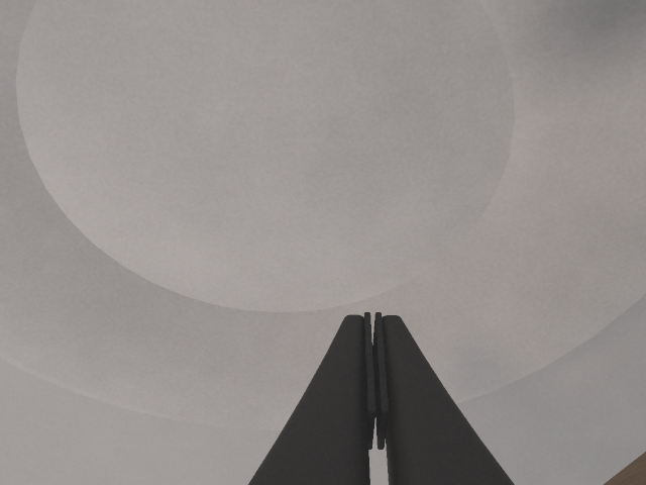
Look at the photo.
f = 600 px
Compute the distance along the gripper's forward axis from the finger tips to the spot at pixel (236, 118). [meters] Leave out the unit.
0.040
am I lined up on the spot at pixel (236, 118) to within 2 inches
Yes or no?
Yes.
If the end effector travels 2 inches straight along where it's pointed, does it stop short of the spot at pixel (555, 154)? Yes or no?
No.
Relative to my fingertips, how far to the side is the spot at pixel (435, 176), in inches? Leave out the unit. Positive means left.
-0.6
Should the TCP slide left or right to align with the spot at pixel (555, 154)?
right
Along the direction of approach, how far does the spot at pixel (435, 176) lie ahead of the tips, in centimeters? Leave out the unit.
4.1
